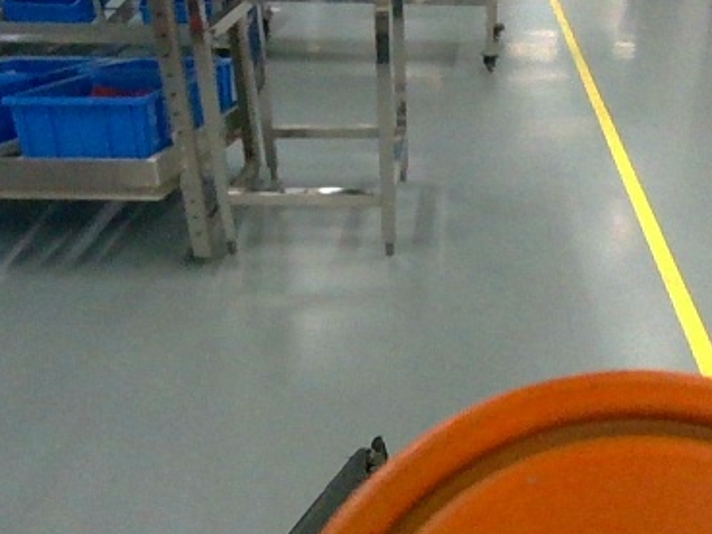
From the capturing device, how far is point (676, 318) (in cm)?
197.5

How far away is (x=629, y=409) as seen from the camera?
0.078 metres

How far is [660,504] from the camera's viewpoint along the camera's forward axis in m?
0.077

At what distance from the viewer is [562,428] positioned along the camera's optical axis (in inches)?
3.17

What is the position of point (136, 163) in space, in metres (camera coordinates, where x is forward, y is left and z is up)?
(2.078, 0.553, 0.262)

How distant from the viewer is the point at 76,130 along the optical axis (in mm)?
2092

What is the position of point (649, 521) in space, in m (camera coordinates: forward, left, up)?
(0.077, -0.030, -0.027)

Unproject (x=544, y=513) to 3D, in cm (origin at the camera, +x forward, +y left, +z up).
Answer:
(8.0, -2.0, -2.6)

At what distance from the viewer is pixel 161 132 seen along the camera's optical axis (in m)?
2.164

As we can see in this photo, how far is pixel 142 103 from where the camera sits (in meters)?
2.051

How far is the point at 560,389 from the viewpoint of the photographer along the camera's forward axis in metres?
0.081

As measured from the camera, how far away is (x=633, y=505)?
0.254 ft
